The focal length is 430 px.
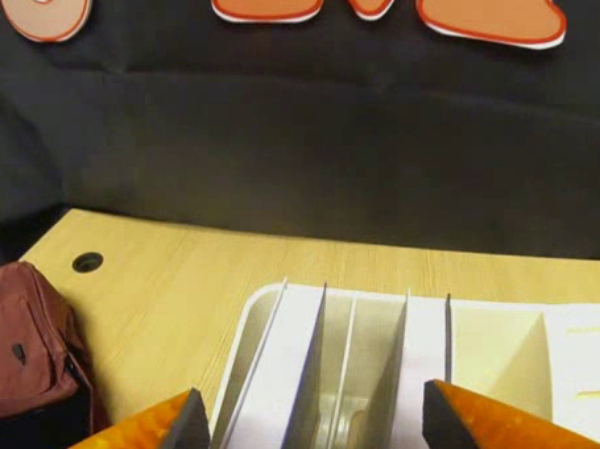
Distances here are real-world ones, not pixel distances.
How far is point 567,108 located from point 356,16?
0.24 metres

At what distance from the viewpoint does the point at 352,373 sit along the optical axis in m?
0.36

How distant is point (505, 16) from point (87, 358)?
0.59 meters

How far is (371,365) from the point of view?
1.154 ft

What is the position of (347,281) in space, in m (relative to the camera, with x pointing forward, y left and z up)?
(0.549, -0.062, -0.081)

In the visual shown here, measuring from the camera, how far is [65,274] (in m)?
0.55

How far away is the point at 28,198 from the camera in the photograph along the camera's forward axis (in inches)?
23.32

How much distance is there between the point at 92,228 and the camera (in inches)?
25.20

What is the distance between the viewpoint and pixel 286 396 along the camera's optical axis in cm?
20.1

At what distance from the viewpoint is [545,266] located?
0.57 meters

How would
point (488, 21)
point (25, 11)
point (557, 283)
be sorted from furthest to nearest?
1. point (557, 283)
2. point (25, 11)
3. point (488, 21)

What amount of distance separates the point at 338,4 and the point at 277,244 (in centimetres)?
37.1

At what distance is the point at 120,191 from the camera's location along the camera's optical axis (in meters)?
0.60

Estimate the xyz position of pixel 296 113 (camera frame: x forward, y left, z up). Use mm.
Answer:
(457, 3, 137)

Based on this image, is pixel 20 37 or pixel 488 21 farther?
pixel 20 37

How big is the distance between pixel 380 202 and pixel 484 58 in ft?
0.79

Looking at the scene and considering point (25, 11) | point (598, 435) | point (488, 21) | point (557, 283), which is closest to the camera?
point (598, 435)

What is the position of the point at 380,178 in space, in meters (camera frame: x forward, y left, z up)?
(0.505, -0.096, 0.063)

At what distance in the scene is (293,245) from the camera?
606mm

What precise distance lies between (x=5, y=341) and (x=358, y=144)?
0.45 meters

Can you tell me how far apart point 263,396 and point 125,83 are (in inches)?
17.19

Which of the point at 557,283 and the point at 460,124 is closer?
the point at 460,124
